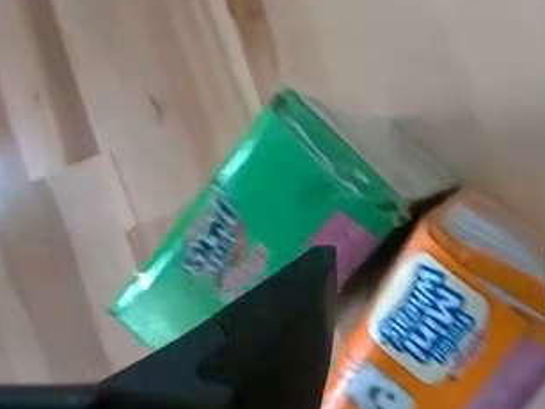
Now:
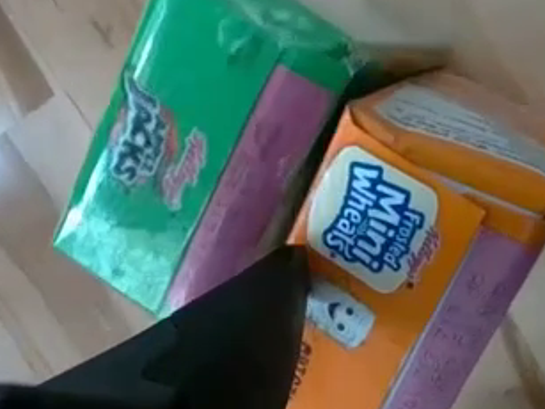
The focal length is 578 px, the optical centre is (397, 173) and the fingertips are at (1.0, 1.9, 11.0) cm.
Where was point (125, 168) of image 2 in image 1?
[195, 260]
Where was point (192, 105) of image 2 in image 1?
[263, 225]
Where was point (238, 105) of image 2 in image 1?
[300, 233]
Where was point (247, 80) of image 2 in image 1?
[312, 216]
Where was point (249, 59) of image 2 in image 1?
[317, 202]
